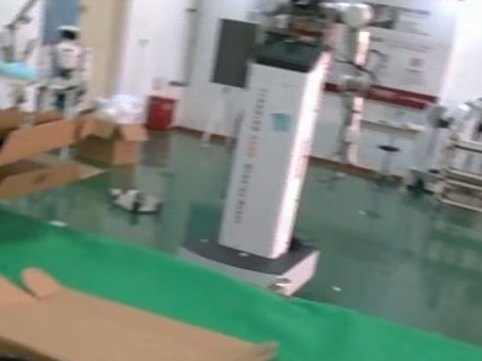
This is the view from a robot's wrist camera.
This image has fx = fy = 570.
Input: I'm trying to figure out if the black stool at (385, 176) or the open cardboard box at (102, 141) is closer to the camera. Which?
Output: the open cardboard box
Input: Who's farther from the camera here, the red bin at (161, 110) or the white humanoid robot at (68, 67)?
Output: the red bin
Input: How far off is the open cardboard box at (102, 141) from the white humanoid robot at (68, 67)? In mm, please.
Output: 775 millimetres
